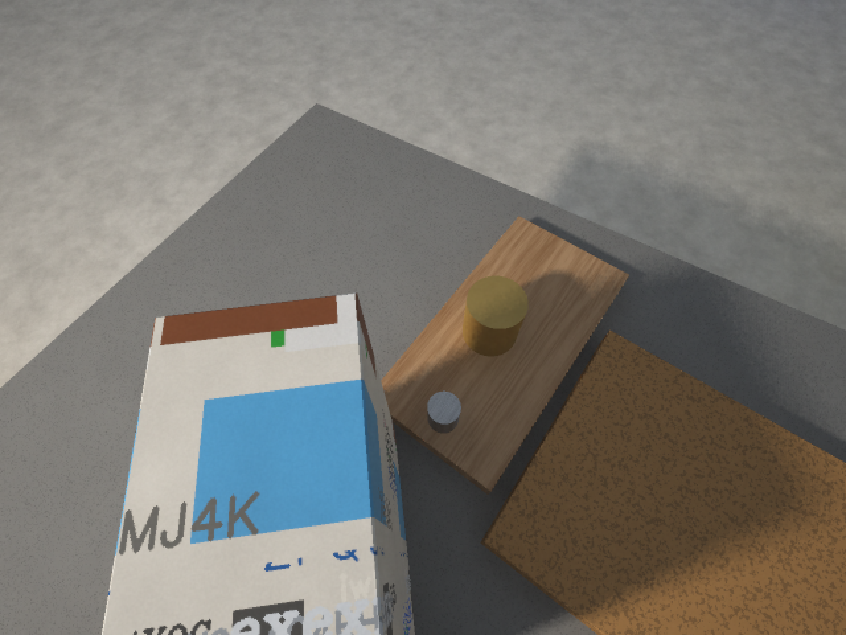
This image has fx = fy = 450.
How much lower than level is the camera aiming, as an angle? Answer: About 62°.
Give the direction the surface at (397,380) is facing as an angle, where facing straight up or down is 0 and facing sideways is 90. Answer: About 0°.
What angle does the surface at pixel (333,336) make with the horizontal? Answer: About 0°.
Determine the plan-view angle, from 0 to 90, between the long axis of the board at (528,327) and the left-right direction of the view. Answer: About 53°.
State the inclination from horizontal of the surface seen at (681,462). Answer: About 0°.
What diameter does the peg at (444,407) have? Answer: About 1 in.
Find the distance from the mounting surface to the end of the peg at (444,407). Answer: About 1 in.
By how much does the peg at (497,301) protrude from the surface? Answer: About 2 in.
